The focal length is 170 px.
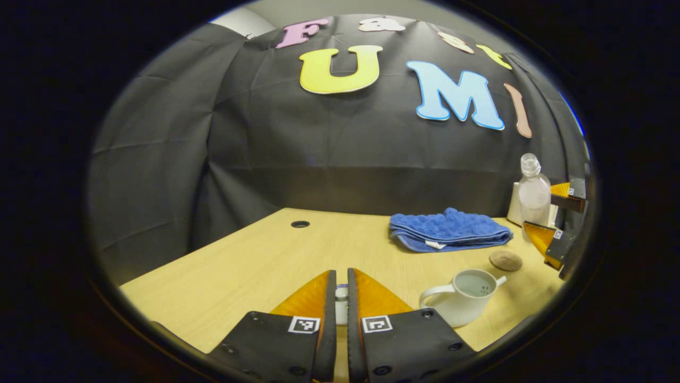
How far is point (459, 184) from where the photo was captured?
18.94 inches

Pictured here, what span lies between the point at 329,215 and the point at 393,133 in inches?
15.27

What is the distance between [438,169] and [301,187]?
19.13 inches

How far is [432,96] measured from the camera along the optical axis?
43.4 cm

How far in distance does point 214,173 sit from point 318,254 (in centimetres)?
60.7

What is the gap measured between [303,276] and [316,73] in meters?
0.714

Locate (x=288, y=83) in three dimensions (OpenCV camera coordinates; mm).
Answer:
(-203, -490, 503)

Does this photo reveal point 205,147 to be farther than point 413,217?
Yes

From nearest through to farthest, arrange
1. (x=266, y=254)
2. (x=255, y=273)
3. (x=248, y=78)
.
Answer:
(x=255, y=273) → (x=266, y=254) → (x=248, y=78)

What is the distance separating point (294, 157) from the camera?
1.870 ft

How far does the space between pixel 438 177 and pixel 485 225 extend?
23.9cm

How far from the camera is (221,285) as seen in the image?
181 millimetres

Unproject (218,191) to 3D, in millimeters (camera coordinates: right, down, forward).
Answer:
(-535, -17, 608)

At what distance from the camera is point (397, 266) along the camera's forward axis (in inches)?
11.20

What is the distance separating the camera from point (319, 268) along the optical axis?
276mm

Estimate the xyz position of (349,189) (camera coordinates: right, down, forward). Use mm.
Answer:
(31, -24, 575)

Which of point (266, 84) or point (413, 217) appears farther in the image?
point (266, 84)

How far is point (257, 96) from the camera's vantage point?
0.519 m

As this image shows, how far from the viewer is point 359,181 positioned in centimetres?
55.8

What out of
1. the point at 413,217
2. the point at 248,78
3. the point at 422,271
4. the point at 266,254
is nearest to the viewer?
the point at 422,271

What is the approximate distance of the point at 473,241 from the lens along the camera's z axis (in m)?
0.300

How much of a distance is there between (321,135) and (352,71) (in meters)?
0.317

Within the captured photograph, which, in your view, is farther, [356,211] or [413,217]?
[356,211]
